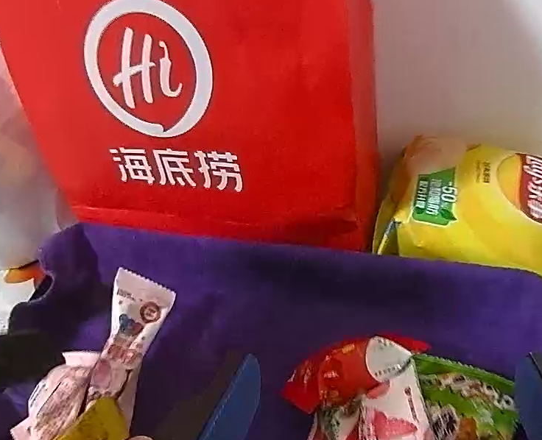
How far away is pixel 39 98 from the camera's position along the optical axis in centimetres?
26.3

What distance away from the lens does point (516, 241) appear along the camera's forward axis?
247 mm

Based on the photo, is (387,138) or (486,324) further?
(387,138)

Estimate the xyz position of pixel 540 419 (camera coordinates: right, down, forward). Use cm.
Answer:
(5.8, 4.5, 8.0)

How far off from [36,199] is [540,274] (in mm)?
371

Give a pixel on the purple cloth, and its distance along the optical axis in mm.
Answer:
(305,299), 279 mm

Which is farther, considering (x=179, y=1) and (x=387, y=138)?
(x=387, y=138)

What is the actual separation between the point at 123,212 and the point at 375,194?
181 mm

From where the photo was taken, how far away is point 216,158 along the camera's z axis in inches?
9.94

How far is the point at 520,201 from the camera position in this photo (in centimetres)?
26.1

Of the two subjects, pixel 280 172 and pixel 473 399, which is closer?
pixel 473 399

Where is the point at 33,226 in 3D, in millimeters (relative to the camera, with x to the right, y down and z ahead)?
(-203, 3, 346)

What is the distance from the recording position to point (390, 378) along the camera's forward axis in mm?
202

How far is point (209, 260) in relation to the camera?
0.296 m

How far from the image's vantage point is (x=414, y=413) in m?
0.185

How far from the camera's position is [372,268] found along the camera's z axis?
26.0 cm

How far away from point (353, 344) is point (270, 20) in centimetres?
15.4

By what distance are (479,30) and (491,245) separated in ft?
0.481
